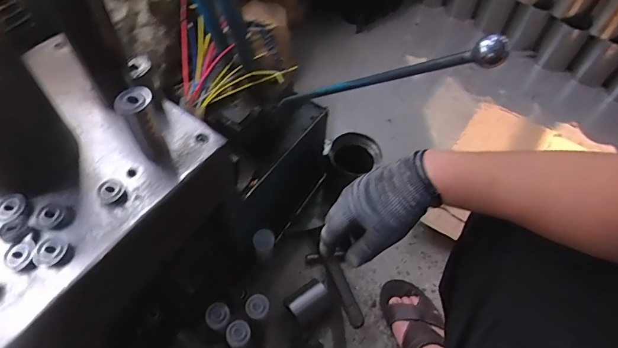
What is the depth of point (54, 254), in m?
0.47
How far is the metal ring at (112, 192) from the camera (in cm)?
52.1
